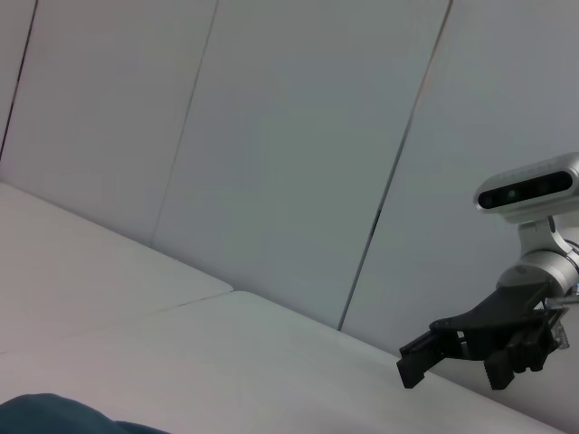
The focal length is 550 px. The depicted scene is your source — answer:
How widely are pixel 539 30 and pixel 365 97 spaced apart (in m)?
0.255

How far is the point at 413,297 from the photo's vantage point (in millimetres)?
847

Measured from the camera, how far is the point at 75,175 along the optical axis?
1075mm

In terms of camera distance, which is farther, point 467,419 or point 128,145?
point 128,145

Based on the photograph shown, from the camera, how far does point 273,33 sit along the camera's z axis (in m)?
0.919

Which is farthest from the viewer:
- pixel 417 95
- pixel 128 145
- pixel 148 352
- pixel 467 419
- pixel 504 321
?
pixel 128 145

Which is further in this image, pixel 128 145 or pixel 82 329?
pixel 128 145

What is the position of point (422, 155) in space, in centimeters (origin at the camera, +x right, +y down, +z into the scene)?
(20.9, -9.8, 83.7)

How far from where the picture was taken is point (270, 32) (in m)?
0.921

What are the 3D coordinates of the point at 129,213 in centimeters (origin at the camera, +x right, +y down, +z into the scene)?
(-28.8, -1.3, 103.4)

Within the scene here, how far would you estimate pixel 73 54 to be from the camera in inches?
41.88

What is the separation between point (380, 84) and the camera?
0.856 metres

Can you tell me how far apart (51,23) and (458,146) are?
801 mm

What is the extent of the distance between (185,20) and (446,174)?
52.5 cm

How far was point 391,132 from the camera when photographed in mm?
852

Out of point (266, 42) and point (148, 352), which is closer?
point (148, 352)

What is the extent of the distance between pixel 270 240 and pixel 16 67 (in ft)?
2.049

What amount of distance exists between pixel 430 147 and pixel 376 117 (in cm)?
9.5

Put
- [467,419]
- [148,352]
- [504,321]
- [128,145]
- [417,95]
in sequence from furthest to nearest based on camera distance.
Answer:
[128,145]
[417,95]
[467,419]
[148,352]
[504,321]

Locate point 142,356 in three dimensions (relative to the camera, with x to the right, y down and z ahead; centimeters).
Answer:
(-14.8, 14.3, 58.2)

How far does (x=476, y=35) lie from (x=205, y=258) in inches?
22.11

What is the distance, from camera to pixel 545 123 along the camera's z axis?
77.7cm

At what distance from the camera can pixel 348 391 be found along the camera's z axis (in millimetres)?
662
